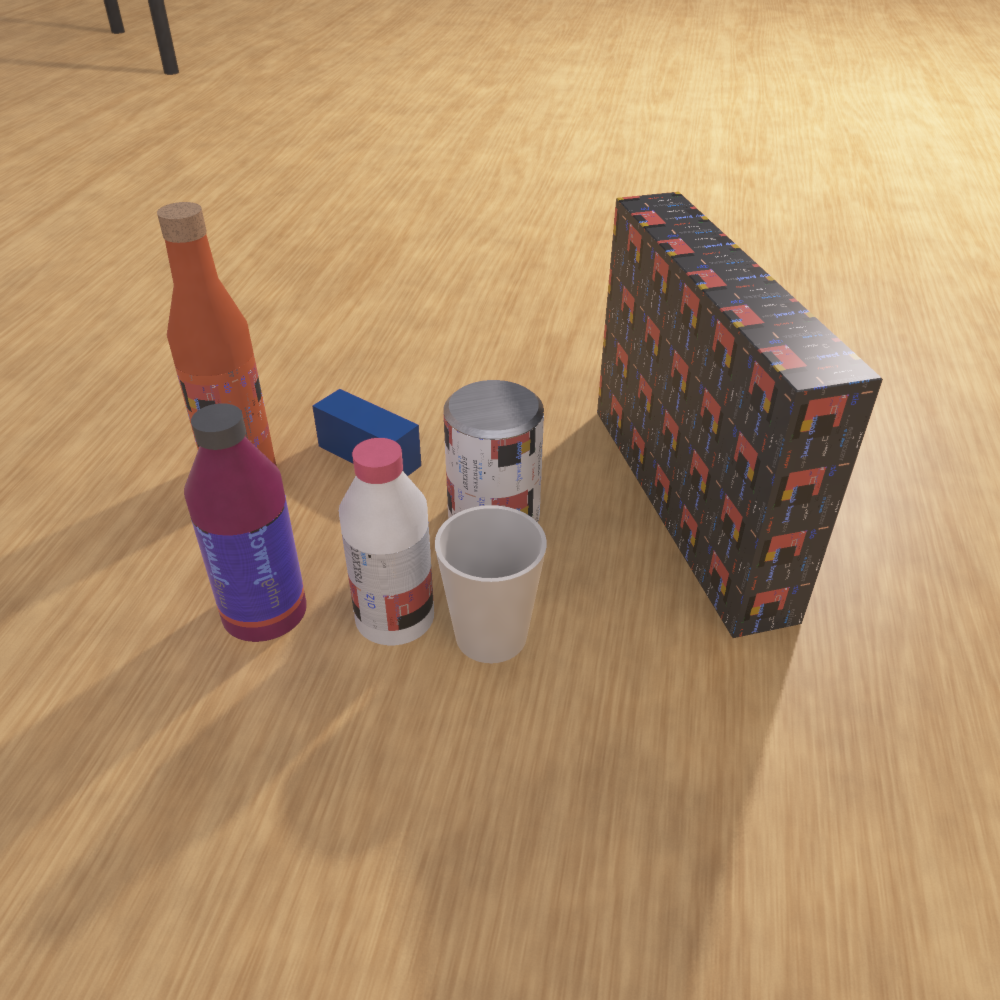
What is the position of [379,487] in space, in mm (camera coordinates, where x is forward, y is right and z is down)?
(543, -74, -8)

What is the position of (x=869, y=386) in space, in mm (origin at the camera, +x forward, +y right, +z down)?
(500, 209, -64)

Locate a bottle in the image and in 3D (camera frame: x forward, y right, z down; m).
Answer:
(387,546), at (0.556, -0.071, 0.029)

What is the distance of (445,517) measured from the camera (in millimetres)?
719

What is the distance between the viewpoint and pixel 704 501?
62.9cm

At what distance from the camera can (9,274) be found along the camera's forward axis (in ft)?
3.44

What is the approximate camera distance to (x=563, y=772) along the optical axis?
0.54m

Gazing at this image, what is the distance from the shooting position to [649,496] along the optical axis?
73.3 cm

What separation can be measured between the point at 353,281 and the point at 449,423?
1.538 ft

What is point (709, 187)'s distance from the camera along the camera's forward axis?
1264 millimetres

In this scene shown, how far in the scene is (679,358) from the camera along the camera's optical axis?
63.1 cm

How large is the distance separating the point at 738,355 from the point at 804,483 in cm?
8.8

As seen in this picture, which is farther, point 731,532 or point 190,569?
point 190,569

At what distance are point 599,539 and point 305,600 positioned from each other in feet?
0.76

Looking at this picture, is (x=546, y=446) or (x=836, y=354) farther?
(x=546, y=446)

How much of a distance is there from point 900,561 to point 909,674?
0.11 m

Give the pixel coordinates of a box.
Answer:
[728,409]

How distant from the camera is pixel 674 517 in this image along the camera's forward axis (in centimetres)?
68.8

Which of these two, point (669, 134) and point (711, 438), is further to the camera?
point (669, 134)
